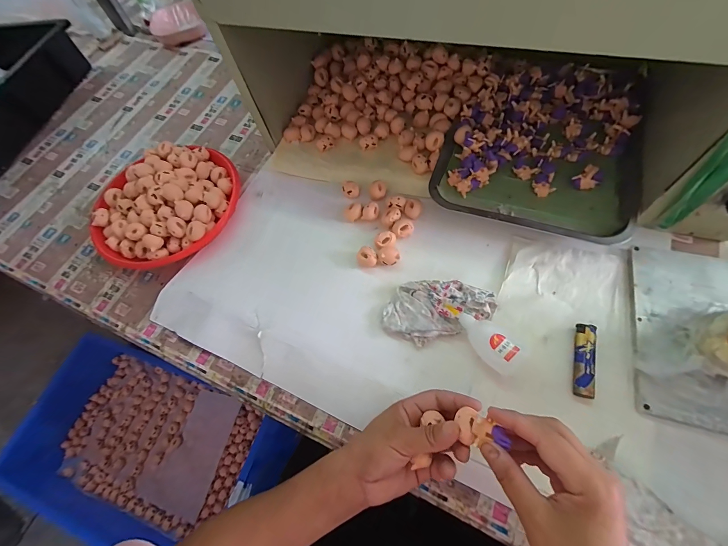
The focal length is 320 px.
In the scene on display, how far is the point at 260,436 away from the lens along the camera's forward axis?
75.2 centimetres

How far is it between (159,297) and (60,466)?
88.4 centimetres

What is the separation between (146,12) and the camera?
2.534 feet

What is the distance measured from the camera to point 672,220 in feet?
1.30

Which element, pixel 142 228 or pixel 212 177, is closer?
pixel 142 228

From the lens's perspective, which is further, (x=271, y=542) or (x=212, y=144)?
(x=212, y=144)

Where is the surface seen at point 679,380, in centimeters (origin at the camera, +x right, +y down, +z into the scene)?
(33.0, 11.2, 34.1)

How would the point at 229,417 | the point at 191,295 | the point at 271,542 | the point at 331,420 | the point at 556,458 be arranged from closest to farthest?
the point at 556,458 → the point at 271,542 → the point at 331,420 → the point at 191,295 → the point at 229,417

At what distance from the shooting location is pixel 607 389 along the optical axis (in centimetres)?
35.4

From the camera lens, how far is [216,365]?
0.42 metres

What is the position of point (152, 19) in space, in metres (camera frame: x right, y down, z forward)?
(-0.493, -0.592, 0.758)

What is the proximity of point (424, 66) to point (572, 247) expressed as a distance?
0.37m

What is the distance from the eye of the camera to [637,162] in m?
0.45

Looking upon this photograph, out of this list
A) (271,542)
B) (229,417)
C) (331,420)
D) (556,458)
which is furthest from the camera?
(229,417)

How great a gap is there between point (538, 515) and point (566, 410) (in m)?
0.15

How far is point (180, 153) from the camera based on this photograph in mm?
538

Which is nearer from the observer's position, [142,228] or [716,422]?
[716,422]

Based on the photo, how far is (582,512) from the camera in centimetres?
21.5

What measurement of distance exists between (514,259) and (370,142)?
289 millimetres

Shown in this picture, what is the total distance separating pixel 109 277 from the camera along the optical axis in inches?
19.85

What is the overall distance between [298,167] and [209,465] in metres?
0.81

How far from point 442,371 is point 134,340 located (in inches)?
16.55

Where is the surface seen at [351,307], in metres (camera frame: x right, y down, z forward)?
(-0.017, 0.046, 0.429)
